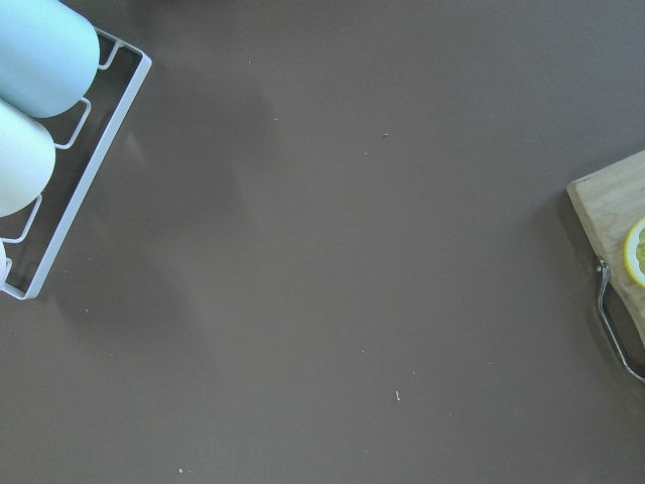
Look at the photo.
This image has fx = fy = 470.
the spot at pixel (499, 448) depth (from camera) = 14.2 inches
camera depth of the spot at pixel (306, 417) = 14.7 inches
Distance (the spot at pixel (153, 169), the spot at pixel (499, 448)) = 13.9 inches
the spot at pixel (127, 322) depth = 15.2 inches
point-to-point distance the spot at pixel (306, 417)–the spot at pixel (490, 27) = 13.4 inches
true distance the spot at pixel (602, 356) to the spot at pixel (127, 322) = 14.8 inches
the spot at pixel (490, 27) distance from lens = 14.6 inches
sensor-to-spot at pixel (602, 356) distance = 14.0 inches
